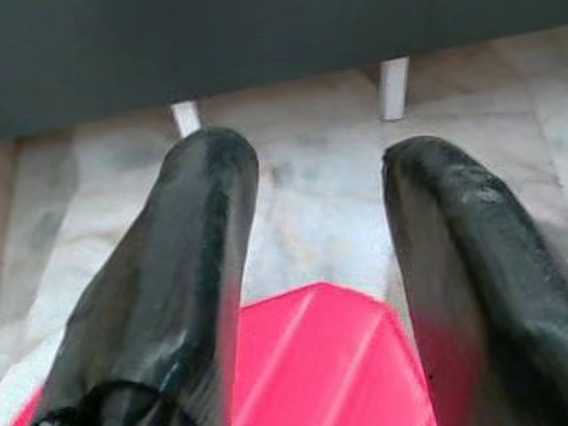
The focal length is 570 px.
1. What's the camera depth reading for the spot at (98, 188), in mm? Format: JSON
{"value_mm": 1078}
2. does the spot at (518, 222) sit further than 110 mm away from the lens
Format: JSON
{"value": false}
3. What's the z-distance of the spot at (73, 111) from the camera, in mm? Format: JSON
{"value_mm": 860}
4. Any idea how far the spot at (518, 222) is from the spot at (98, 188), in mm? Format: JSON
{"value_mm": 1084}
5. The spot at (299, 41) from the spot at (335, 300), distance, in mm? Format: JSON
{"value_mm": 572}
6. How much further away from here is the spot at (299, 41) than the spot at (428, 153), in mm? Format: JSON
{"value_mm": 765}
7. The spot at (310, 387): less than 200 mm from camera? Format: JSON
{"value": false}
